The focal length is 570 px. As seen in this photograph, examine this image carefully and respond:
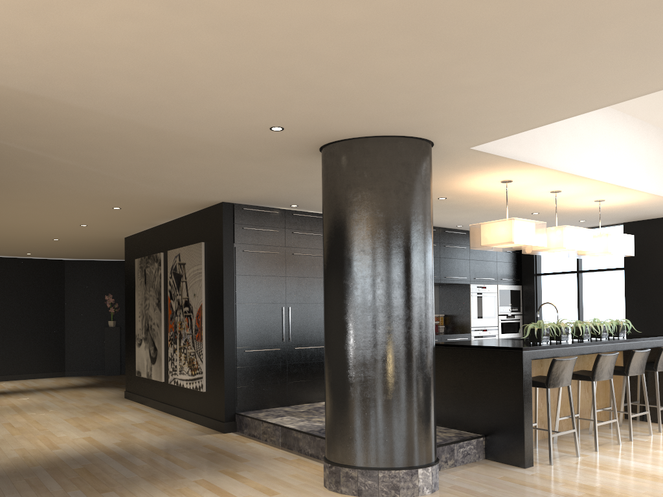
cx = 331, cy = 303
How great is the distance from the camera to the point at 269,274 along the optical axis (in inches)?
280

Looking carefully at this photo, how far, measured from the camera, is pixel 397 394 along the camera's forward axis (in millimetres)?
4312

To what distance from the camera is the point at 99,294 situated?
13577mm

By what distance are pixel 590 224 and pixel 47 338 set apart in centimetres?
1151

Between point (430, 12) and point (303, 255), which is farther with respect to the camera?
point (303, 255)

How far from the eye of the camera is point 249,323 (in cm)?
693

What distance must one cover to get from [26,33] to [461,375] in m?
4.45

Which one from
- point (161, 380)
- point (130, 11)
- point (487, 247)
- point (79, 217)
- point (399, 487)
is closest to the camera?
point (130, 11)

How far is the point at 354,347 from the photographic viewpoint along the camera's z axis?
437 centimetres

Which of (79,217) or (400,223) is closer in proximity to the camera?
(400,223)

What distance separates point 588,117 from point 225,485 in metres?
5.00

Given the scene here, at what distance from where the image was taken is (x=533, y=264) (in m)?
10.1

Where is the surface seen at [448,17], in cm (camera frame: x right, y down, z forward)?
(53, -130, 261)

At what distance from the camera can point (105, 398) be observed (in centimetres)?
965

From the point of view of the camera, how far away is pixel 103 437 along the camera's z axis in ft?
21.6

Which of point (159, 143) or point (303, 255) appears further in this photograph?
point (303, 255)

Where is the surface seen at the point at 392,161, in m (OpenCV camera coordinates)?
(0.47, -1.08, 4.34)

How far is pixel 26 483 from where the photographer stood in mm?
4786

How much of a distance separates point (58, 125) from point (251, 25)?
6.75ft

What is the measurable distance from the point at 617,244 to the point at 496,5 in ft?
16.4

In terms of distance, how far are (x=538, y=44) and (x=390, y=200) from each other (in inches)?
65.1

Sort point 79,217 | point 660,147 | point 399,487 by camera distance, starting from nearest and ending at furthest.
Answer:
point 399,487, point 660,147, point 79,217

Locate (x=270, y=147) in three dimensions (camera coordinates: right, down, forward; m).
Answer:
(-0.49, -1.25, 4.61)
